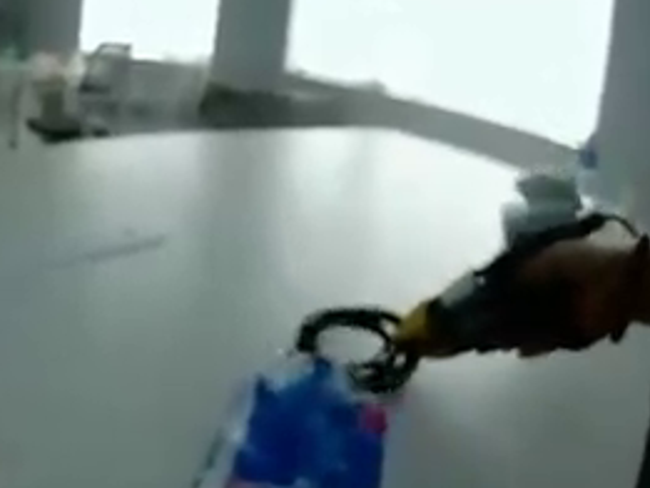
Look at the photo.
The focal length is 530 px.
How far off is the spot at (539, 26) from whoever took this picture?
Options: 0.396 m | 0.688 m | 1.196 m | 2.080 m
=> 2.080 m
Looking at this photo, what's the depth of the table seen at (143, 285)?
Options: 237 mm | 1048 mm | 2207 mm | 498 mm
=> 498 mm
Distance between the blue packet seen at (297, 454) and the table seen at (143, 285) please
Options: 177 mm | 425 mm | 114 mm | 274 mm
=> 274 mm
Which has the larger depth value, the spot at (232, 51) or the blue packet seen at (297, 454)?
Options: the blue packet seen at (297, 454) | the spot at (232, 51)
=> the spot at (232, 51)
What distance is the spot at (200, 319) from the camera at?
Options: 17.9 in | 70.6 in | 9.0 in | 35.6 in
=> 17.9 in
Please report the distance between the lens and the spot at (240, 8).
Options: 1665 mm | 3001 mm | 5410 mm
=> 3001 mm
